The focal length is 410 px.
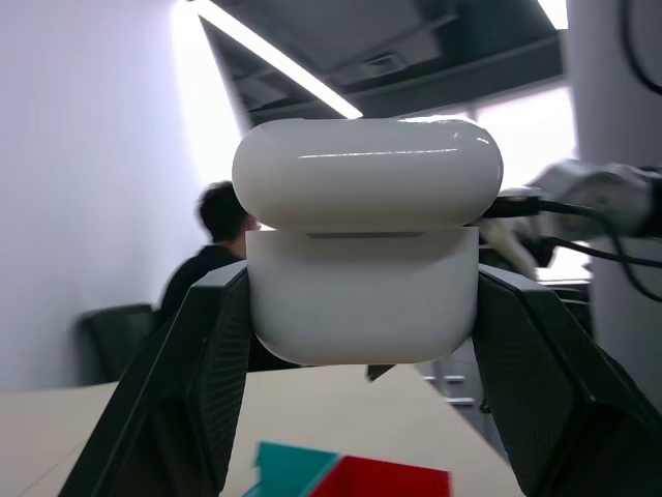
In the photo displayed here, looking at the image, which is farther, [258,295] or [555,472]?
[258,295]

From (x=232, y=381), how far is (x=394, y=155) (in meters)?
0.051

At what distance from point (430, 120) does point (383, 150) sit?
0.012 metres

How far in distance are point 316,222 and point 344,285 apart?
1.6 cm

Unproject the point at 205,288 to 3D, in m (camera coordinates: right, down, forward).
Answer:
(-0.024, 0.007, 0.079)

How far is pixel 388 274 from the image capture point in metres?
0.084

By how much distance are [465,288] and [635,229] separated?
325mm

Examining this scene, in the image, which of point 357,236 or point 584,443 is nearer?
point 584,443

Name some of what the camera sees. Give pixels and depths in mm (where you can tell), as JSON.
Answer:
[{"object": "person", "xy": [212, 249]}, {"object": "case", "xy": [364, 237], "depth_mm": 84}]

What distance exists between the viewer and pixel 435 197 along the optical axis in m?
0.074

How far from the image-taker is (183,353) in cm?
6.3

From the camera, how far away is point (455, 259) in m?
0.083

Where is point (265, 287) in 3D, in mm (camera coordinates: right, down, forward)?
(-14, 8, 88)

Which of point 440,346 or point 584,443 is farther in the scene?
point 440,346

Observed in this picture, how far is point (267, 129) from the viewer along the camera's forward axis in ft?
0.256

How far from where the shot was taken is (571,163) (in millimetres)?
333

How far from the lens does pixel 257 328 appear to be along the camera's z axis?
0.090 meters

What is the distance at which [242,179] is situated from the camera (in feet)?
0.253
